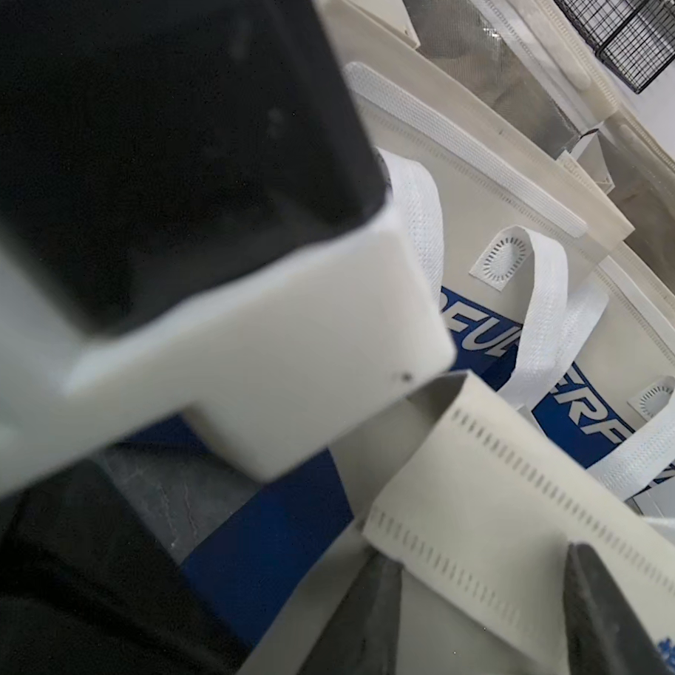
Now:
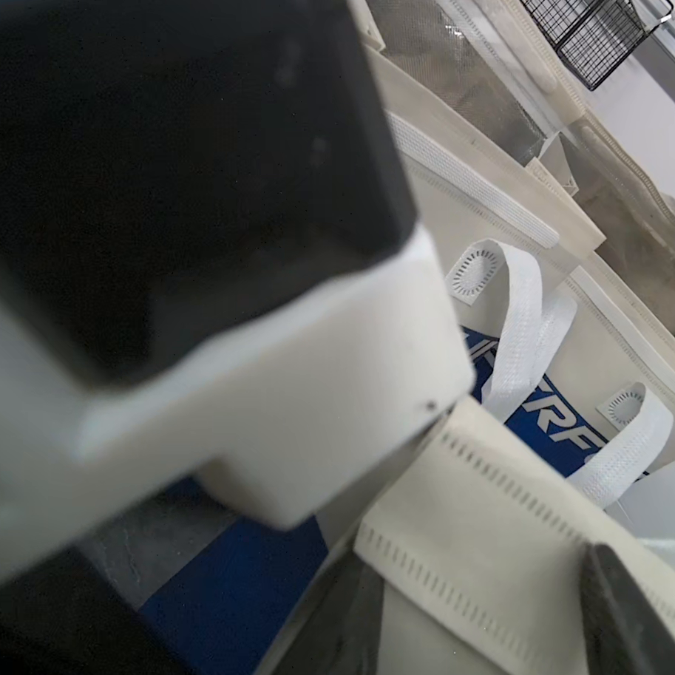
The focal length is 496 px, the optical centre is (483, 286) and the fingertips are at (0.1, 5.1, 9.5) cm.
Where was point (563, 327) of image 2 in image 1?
[593, 318]
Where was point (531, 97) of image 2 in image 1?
[566, 95]
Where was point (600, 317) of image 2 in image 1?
[631, 309]
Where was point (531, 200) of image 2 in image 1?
[559, 190]
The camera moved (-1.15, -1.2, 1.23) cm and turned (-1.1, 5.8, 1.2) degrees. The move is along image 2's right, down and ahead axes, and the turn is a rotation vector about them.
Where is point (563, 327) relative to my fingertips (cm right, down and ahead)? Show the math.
In image 1: (593, 318)
Lens distortion: small
Corrected for the turn = (593, 318) rotated by (1.1, -5.8, -1.2) degrees = (542, 306)
Disparity in x = 542 - 563 = -21 px
Pixels from centre = 542 - 483 = 59 px
Depth = (focal length · move right - pixels from centre · move ahead) / disparity = (496 · (-1.15) - 59 · 1.23) / (-21) = (-570.4 - 72.57) / (-21) = -642.97 / (-21) = 30.6 cm
Right of the camera = (x - centre x) · depth / focal length = (563 - 483) · 30.6 / 496 = 4.9 cm
Down from the camera = (y - centre y) · depth / focal length = (327 - 286) · 30.6 / 496 = 2.5 cm
Offset = (right, down, depth) - fingertips = (4.9, 2.5, 30.6) - (0.1, 5.1, 9.5) = (4.8, -2.6, 21.1) cm
Between the fingers? no
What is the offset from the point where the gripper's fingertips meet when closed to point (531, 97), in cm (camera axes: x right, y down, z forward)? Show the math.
In image 1: (566, 95)
Lens distortion: small
Corrected for the turn = (566, 95) rotated by (1.1, -5.8, -1.2) degrees = (511, 85)
Disparity in x = 511 - 531 = -20 px
Pixels from centre = 511 - 483 = 28 px
Depth = (focal length · move right - pixels from centre · move ahead) / disparity = (496 · (-1.15) - 28 · 1.23) / (-20) = (-570.4 - 34.44) / (-20) = -604.84 / (-20) = 30.2 cm
Right of the camera ≈ 3.0 cm
Down from the camera ≈ -10.7 cm
Offset = (right, down, depth) - fingertips = (3.0, -10.7, 30.2) - (0.1, 5.1, 9.5) = (2.9, -15.8, 20.7) cm
Between the fingers? no
